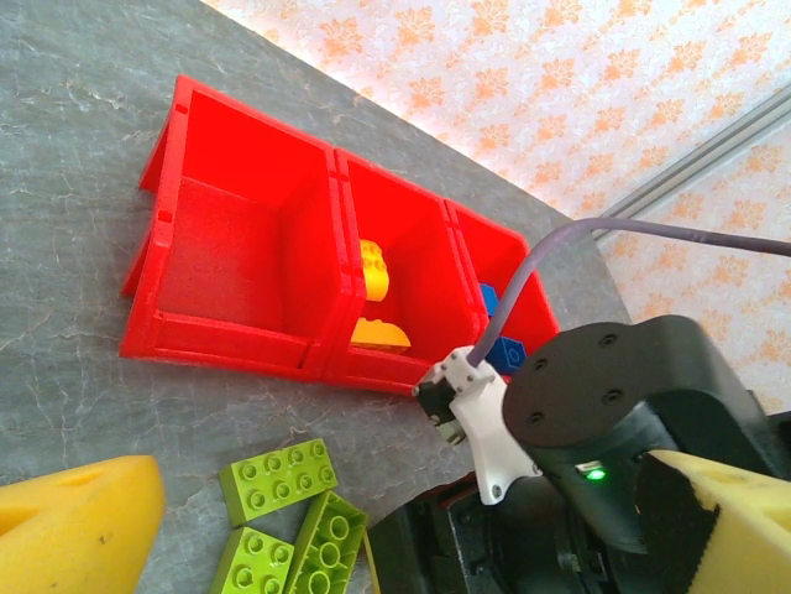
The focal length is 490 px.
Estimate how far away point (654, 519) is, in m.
0.09
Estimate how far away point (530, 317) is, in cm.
48.3
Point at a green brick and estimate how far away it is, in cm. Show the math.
Location: (265, 483)
Endpoints: (225, 498), (329, 461)
Size in the image = sqrt((329 - 225)^2 + (498 - 461)^2) = 110 px
Physical size ≈ 6.5 cm
Depth = focal length * physical size / size in the image = 490 * 6.5 / 110 = 29.0 cm
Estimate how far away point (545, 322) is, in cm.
46.9
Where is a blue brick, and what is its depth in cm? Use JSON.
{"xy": [507, 355], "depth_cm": 45.0}
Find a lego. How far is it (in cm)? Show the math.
Location: (334, 529)
Endpoints: (298, 539), (355, 558)
Size in the image = sqrt((355 - 298)^2 + (558 - 539)^2) = 60 px
Physical size ≈ 3.5 cm
Depth = focal length * physical size / size in the image = 490 * 3.5 / 60 = 28.6 cm
